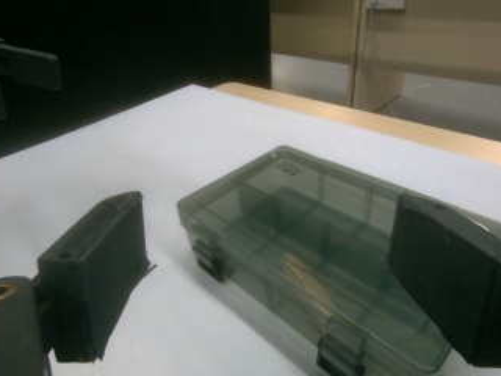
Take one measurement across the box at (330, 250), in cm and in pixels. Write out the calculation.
True size ≈ 20.2 cm
Opposite edges: (234, 170), (448, 349)
Size in the image = √((448 − 234)² + (349 − 170)²) = 279 px
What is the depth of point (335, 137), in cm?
43.7
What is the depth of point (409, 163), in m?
0.37
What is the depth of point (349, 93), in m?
1.78
